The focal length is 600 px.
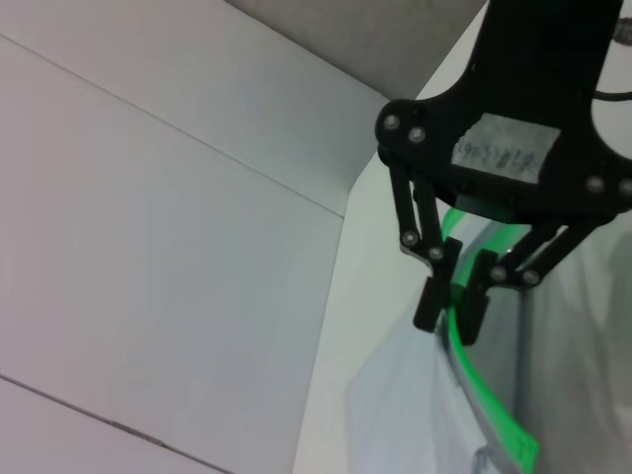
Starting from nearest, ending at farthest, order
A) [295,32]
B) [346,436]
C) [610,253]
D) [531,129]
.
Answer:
[531,129] < [610,253] < [346,436] < [295,32]

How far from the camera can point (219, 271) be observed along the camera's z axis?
0.637m

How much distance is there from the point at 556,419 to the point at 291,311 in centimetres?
39.3

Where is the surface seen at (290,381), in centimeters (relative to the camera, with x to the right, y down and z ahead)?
(-1.8, 13.8, 58.6)

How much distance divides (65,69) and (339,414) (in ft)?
1.727

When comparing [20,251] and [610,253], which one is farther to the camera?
[20,251]

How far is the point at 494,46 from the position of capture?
0.209 metres

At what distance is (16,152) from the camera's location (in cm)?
61.0

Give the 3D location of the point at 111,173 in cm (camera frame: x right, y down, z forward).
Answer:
(-21.4, -7.2, 65.3)

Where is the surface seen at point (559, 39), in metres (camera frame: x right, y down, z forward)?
(0.083, -0.067, 0.202)

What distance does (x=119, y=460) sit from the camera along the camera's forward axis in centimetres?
46.3

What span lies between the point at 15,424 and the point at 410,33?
82.0 cm

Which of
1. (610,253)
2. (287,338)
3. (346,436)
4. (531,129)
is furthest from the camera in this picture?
(287,338)

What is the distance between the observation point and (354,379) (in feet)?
1.626

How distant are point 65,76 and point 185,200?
0.213 m

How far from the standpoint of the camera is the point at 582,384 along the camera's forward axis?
273 mm

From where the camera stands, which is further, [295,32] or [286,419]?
[295,32]

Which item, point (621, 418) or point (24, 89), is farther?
point (24, 89)

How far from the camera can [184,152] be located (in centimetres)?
73.4

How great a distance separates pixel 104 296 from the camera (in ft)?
1.804

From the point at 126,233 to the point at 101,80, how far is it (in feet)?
0.796

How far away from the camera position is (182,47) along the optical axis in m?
0.871

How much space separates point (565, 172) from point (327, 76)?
86.4cm
